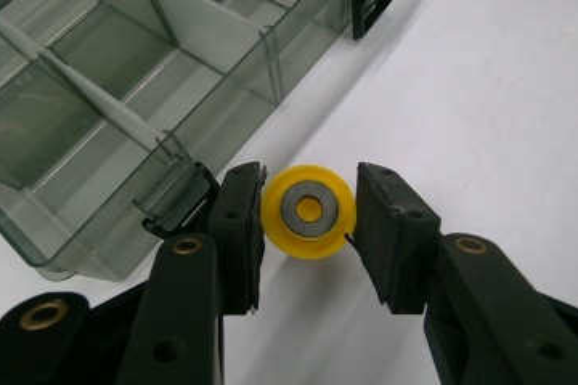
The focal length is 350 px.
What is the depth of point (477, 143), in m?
0.137
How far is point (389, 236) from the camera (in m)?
0.077
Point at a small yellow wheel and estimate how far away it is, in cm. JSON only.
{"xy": [307, 198], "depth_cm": 9.7}
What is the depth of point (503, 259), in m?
0.066
